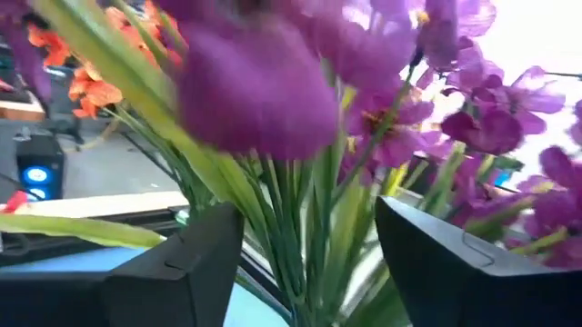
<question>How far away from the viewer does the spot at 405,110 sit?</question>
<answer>Its depth is about 10.9 centimetres.</answer>
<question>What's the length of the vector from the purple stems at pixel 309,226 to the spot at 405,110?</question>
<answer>Just about 5.6 centimetres.</answer>
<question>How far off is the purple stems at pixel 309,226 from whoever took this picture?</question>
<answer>Approximately 10.7 centimetres.</answer>
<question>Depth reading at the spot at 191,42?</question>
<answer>The camera is 7.2 centimetres from the spot at 191,42.</answer>
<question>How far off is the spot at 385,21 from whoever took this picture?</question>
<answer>Estimated at 8.5 centimetres.</answer>
